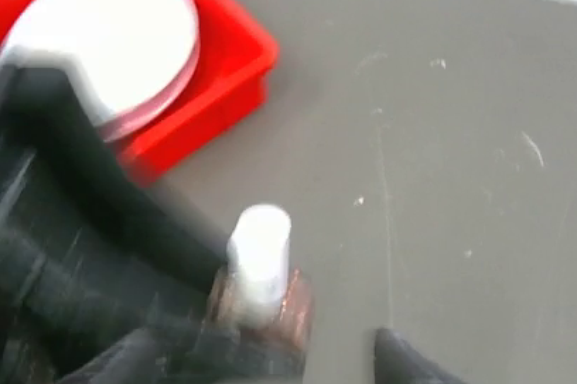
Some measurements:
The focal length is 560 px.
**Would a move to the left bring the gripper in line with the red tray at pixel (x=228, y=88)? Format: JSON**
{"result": true}

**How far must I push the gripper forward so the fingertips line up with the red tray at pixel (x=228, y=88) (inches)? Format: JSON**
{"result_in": 14.8}

